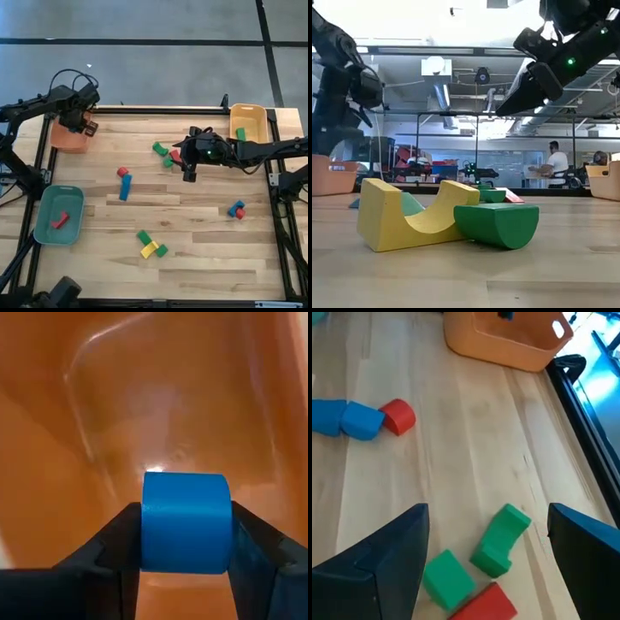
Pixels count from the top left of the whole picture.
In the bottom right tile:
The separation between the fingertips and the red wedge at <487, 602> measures 0.145 meters.
